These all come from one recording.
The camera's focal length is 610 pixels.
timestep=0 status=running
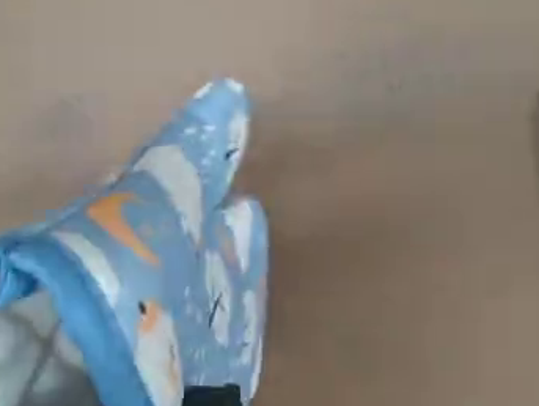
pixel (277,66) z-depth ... 41.1 cm
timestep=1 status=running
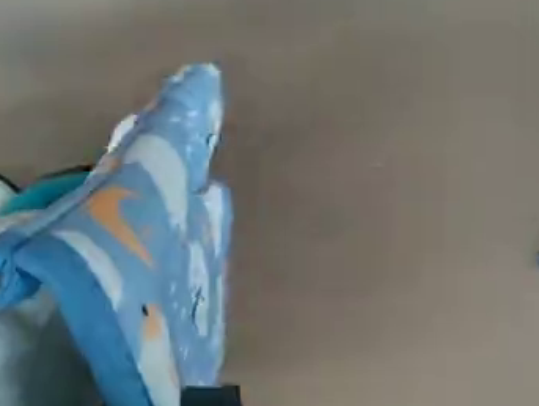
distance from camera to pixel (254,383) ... 45.5 cm
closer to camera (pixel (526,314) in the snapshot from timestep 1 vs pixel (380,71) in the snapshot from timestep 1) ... Pixel (380,71) in the snapshot from timestep 1
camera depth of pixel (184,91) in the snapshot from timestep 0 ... 40.7 cm
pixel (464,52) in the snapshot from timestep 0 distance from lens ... 42.4 cm
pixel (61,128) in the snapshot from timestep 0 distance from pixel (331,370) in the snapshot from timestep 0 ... 26.1 cm
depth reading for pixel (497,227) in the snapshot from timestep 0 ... 44.9 cm
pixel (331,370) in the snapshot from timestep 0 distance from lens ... 45.4 cm
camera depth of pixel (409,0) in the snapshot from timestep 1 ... 37.0 cm
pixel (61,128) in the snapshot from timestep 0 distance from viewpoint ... 40.0 cm
